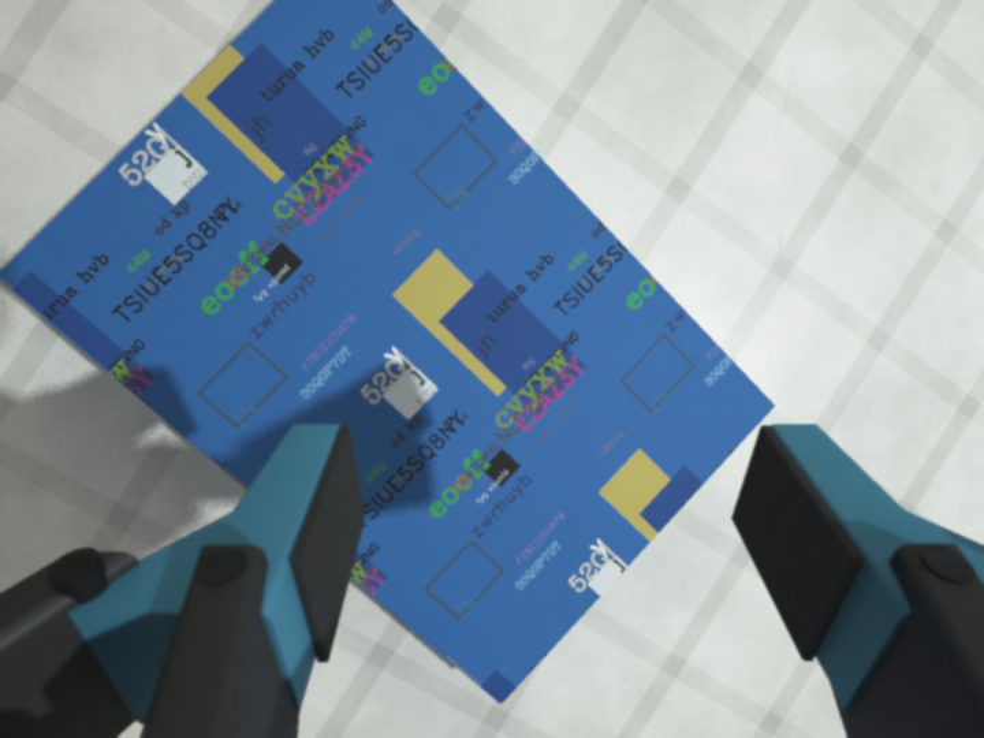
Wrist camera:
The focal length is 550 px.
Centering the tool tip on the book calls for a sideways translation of 3.9 cm left.
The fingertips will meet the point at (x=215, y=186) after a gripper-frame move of 9.2 cm left, 2.1 cm up and 10.4 cm forward.
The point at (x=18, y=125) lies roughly 21.3 cm from the fingertips.
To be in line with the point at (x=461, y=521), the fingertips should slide 1.9 cm left.
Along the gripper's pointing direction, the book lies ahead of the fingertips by 9.1 cm.
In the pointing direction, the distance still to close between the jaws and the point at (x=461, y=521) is 6.3 cm.
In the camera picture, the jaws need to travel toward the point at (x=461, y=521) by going down.
